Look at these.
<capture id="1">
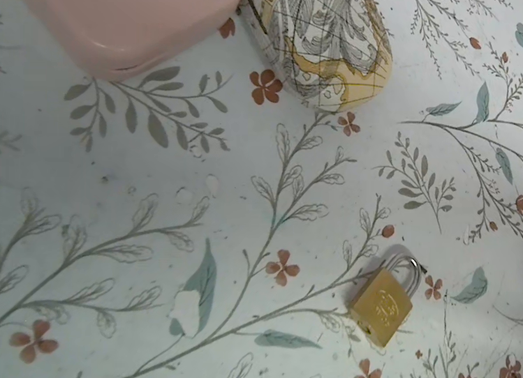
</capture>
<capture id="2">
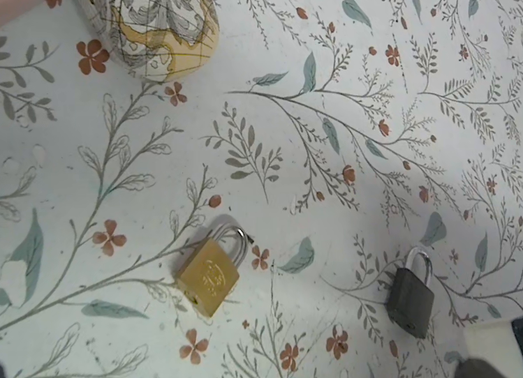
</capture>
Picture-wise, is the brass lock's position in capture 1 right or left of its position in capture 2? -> right
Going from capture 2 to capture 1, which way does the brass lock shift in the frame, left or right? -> right
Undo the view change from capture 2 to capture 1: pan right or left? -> right
